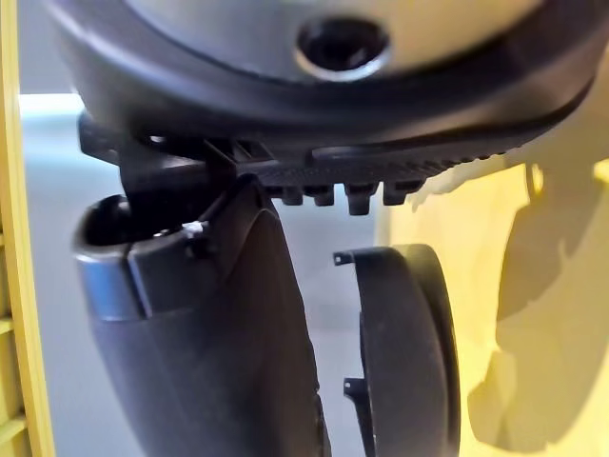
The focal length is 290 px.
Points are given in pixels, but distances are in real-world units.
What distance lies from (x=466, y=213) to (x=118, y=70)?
0.134m

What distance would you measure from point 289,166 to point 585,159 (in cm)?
8.1

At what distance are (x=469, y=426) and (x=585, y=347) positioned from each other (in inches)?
2.69

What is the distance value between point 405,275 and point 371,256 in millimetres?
18

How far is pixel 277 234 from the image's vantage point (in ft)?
0.256

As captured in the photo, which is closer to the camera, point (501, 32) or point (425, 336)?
point (501, 32)

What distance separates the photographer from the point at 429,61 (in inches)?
1.93

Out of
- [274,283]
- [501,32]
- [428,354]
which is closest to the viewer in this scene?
[501,32]

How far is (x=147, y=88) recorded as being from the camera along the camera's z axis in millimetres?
50

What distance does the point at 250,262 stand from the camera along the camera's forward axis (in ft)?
0.210

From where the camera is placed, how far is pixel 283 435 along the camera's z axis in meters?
0.071

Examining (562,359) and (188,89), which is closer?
(188,89)

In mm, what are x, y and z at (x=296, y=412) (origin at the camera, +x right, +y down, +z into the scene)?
(-4, 48, 77)

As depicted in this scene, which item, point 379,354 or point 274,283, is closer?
point 274,283

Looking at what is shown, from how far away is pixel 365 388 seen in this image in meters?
0.143

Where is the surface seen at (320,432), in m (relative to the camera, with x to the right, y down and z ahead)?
(0.003, 0.067, 0.097)

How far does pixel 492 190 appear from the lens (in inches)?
4.48

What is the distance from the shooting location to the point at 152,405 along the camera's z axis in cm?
6.0

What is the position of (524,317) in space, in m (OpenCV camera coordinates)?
(0.073, 0.028, 0.097)

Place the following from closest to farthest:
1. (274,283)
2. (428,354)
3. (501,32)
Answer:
1. (501,32)
2. (274,283)
3. (428,354)

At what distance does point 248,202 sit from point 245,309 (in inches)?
0.95

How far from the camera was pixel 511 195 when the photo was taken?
10.4 cm

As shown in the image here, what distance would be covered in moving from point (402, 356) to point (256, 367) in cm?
8.2
